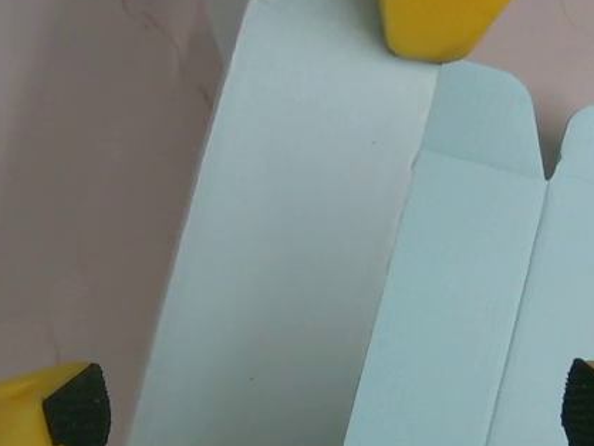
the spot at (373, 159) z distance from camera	10.3 cm
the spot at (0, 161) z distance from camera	24.4 cm
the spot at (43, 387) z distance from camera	8.5 cm
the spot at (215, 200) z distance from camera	10.2 cm
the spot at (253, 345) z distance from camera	10.0 cm
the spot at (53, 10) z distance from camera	25.0 cm
